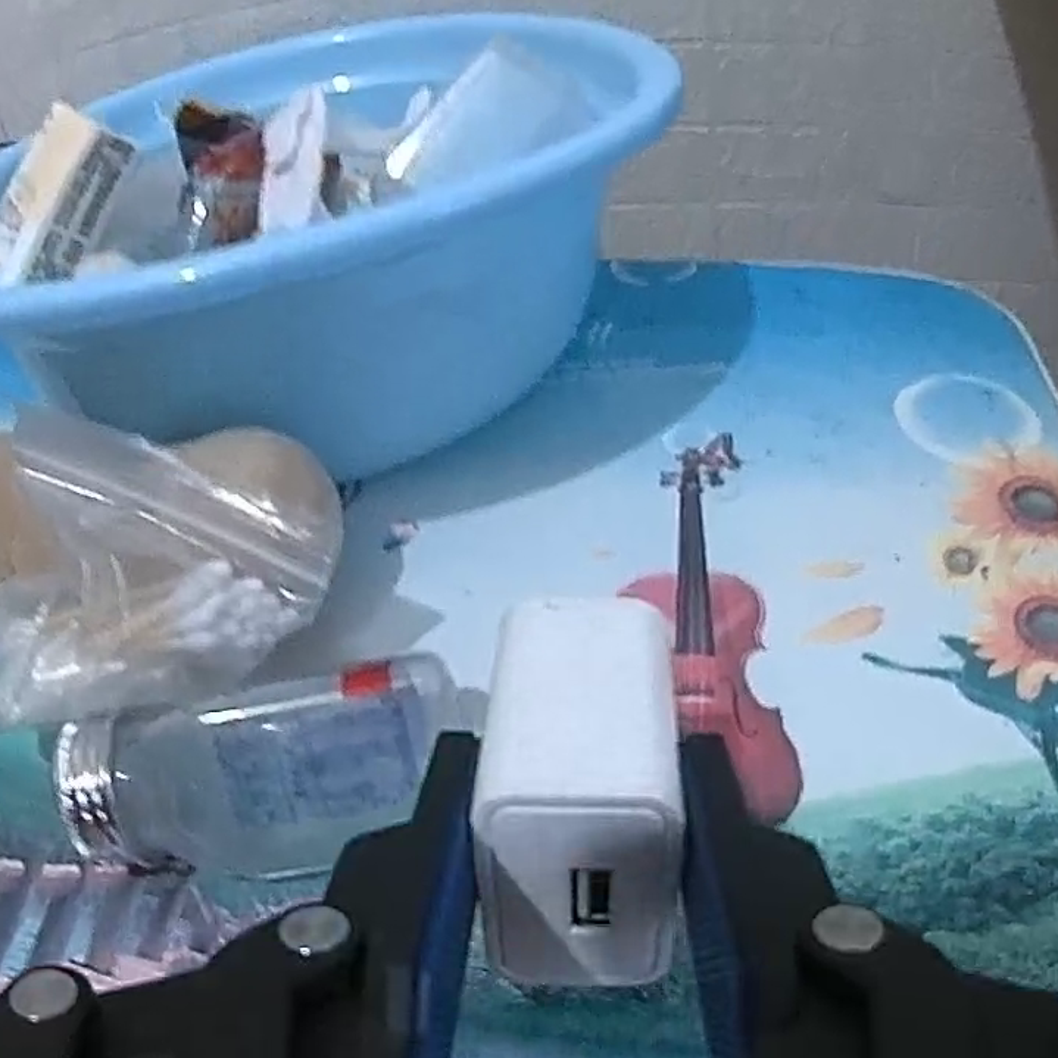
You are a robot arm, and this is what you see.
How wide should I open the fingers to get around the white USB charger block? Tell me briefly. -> About 2.5 cm, judging by the image.
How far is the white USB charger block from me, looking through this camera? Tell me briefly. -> 10.3 cm from the camera.
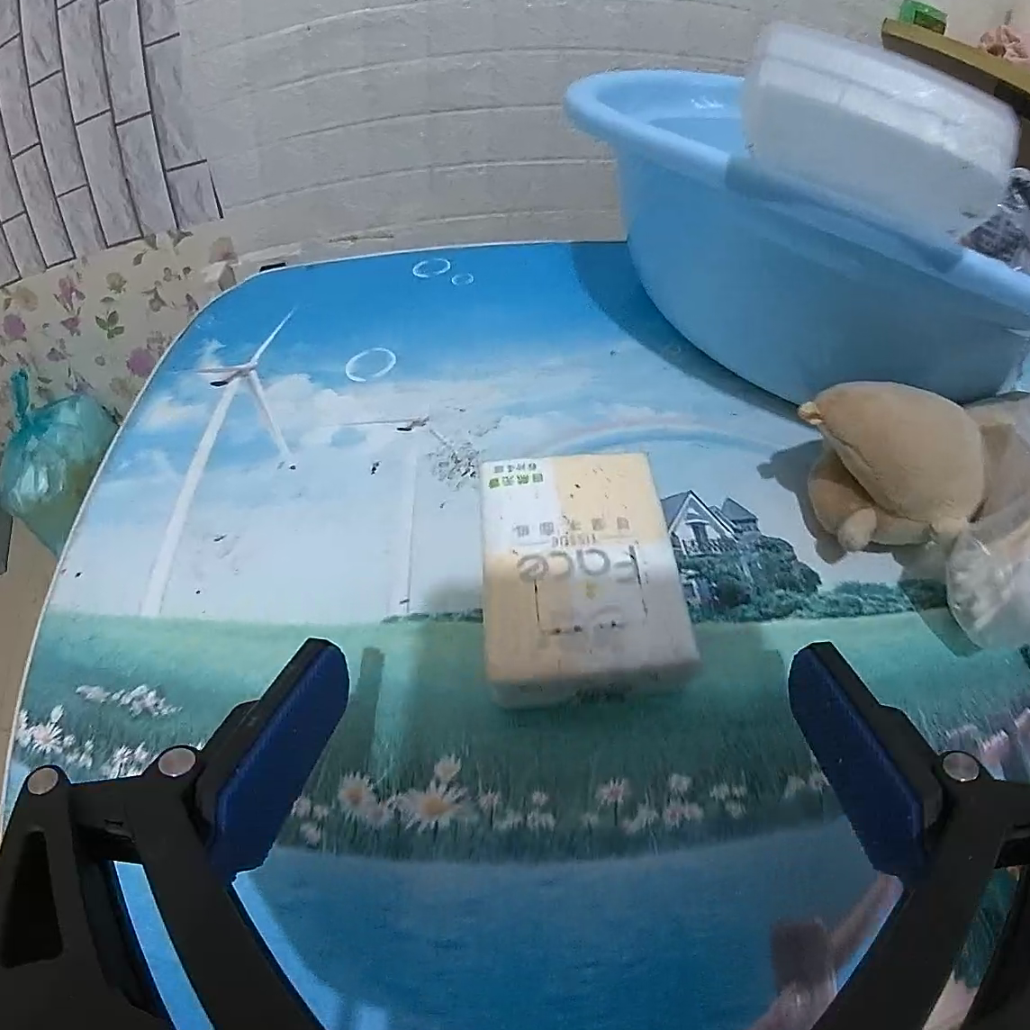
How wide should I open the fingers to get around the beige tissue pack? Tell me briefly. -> About 4.6 cm, judging by the image.
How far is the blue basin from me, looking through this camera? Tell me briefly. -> 14.0 cm from the camera.
